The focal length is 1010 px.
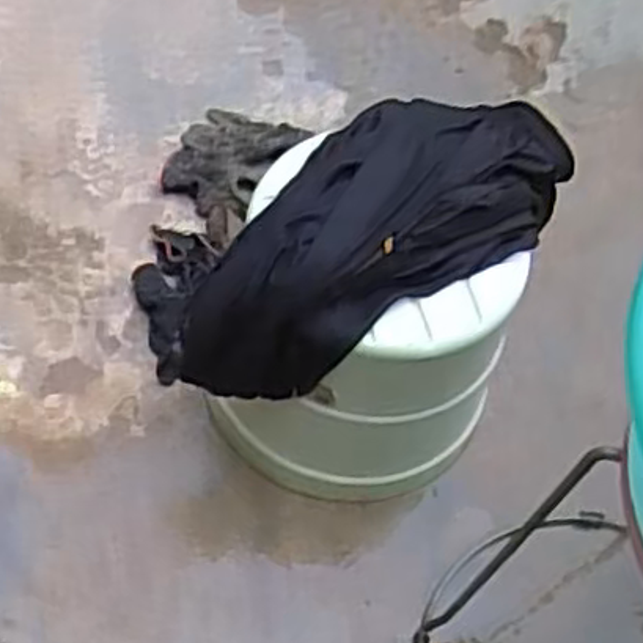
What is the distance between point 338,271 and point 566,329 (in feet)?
1.489

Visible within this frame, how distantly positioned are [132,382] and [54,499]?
0.159 m

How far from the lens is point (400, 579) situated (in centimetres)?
101.4

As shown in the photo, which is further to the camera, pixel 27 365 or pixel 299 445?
pixel 27 365

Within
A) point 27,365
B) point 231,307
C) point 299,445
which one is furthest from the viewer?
point 27,365

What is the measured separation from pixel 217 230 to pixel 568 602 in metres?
0.573

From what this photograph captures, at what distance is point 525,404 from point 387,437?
26.8 centimetres

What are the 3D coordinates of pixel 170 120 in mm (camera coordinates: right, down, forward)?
(-192, -252, 1299)

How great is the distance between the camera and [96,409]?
3.484 feet

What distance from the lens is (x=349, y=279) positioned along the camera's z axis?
85.5cm

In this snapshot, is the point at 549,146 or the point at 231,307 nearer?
the point at 231,307

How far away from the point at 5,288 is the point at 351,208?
46.6 cm

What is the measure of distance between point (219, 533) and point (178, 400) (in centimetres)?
15.6

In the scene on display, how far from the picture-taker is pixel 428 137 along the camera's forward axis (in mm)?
939

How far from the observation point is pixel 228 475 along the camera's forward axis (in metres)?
1.047

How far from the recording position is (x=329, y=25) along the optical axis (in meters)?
1.447

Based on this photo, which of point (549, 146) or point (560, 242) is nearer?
point (549, 146)

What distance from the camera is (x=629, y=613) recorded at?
1.053 meters

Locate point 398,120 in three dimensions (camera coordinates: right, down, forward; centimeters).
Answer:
(6.7, -17.9, 95.8)

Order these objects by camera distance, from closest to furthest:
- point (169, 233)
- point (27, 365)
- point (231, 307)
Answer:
1. point (231, 307)
2. point (27, 365)
3. point (169, 233)

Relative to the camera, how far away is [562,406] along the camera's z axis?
1168 mm

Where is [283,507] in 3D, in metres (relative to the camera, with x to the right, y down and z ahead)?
(-0.038, 0.191, 1.032)

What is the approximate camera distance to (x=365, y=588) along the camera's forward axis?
1.005 meters
